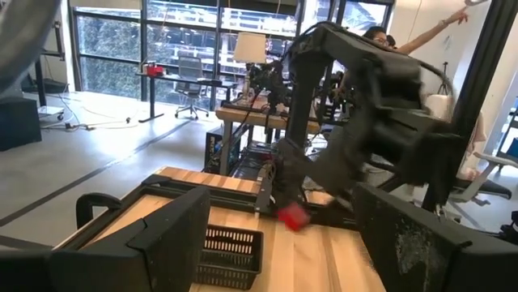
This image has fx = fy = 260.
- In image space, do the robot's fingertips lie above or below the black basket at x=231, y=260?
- The robot's fingertips appear above the black basket at x=231, y=260 in the 2D image.
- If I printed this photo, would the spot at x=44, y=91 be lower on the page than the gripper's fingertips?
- No.
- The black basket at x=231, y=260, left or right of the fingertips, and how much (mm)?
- It's 69 millimeters to the left.
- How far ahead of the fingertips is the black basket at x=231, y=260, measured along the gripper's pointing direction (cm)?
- 30.3 centimeters more.
